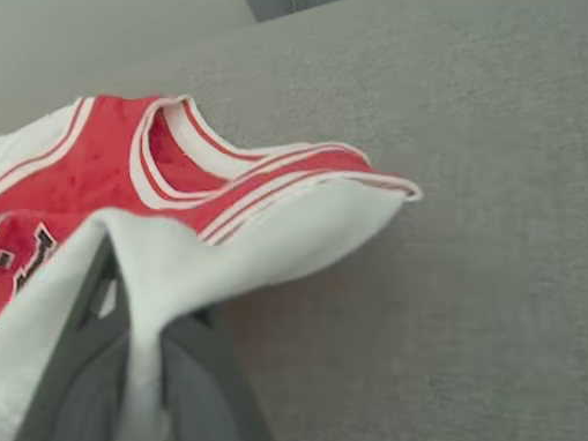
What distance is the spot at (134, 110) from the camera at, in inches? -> It's 13.7 in away.
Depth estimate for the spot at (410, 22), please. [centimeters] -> Its depth is about 33.7 cm.
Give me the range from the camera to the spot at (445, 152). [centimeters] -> Approximately 26.7 cm.
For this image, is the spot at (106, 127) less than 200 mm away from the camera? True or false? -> false
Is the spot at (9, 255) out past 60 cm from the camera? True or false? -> false
